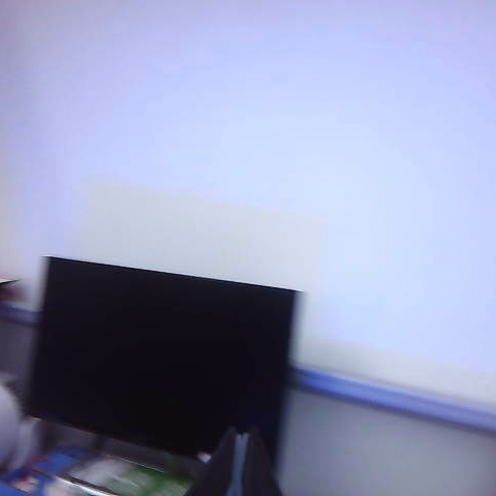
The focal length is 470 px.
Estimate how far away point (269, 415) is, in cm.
76.7
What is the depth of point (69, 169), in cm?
98.6
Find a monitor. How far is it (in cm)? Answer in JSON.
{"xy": [160, 357], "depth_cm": 83.0}
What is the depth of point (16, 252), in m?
1.039
